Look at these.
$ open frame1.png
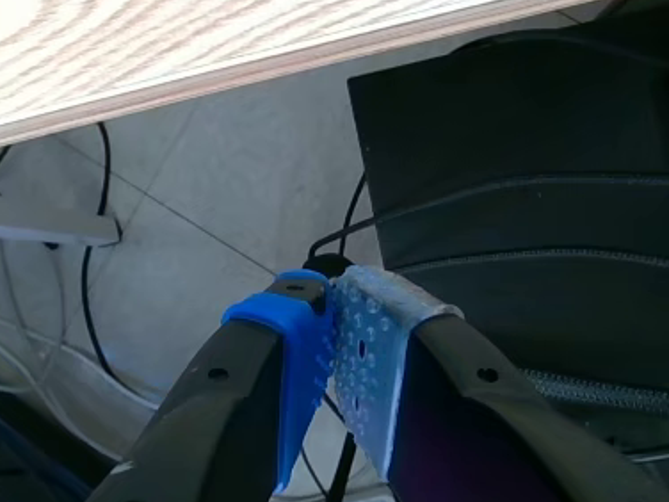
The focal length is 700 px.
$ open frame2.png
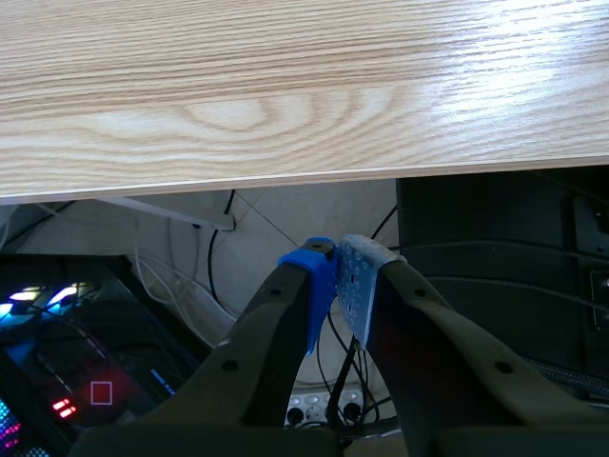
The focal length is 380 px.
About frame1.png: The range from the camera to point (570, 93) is 37 cm.
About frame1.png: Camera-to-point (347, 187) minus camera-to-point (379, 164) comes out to 49 cm.
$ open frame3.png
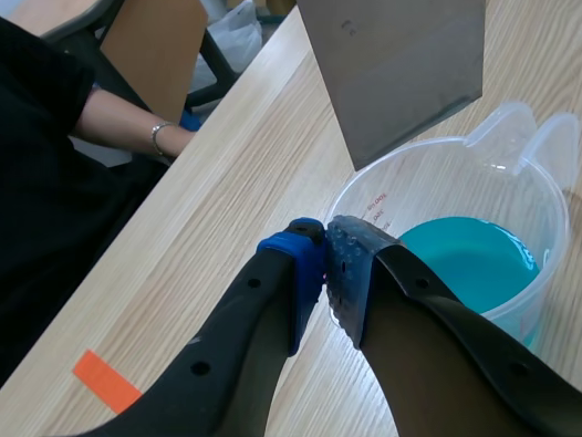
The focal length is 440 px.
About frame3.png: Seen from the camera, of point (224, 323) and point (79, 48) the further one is point (79, 48).
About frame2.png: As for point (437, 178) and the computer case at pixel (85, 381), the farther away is the computer case at pixel (85, 381).
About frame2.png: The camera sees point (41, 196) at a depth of 17 cm.
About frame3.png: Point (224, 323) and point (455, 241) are 18 cm apart.
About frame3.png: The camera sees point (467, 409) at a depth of 7 cm.
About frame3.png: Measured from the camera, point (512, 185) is 19 cm away.
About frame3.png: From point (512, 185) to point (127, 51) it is 111 cm.
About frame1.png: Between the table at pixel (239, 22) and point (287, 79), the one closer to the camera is the table at pixel (239, 22).
